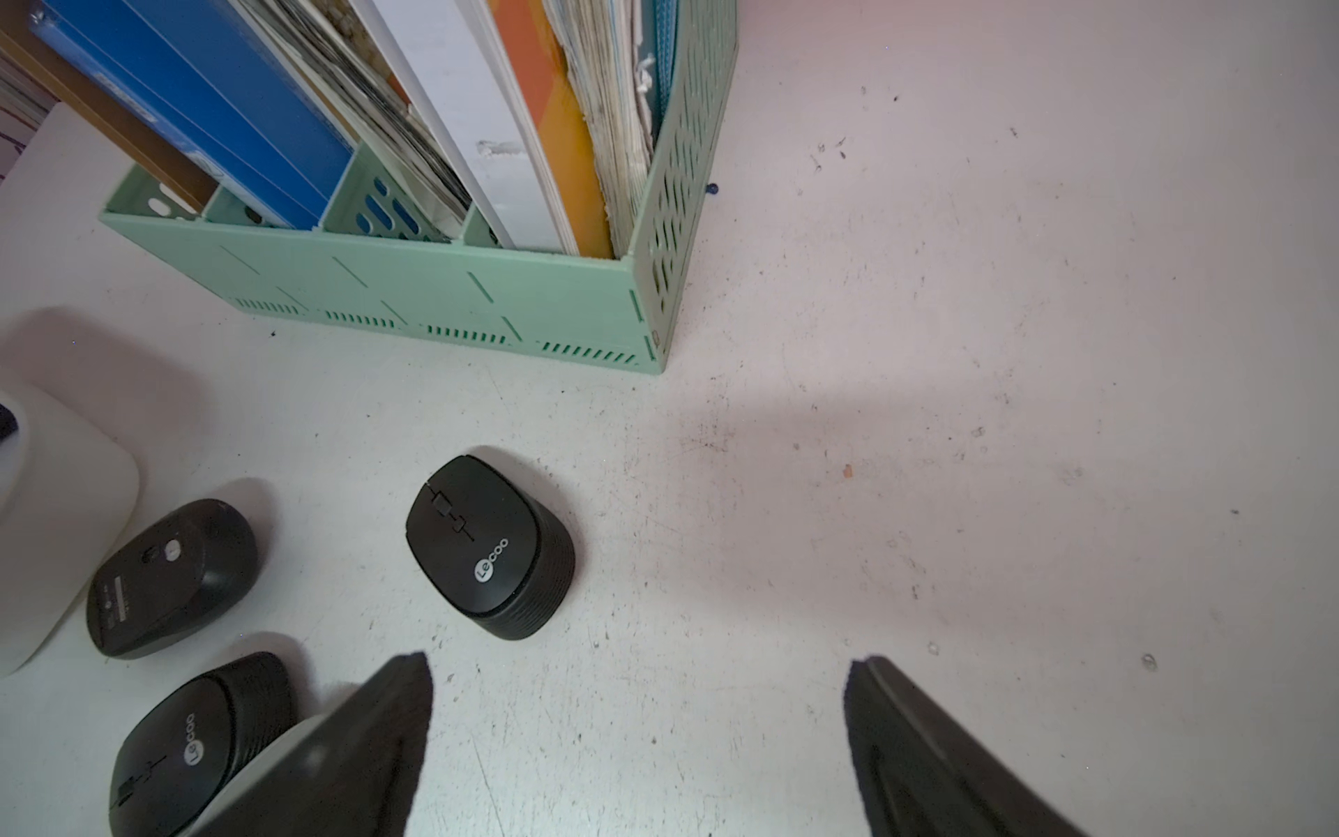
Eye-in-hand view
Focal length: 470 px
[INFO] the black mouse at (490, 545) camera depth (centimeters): 22
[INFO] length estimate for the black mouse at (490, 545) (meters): 0.09
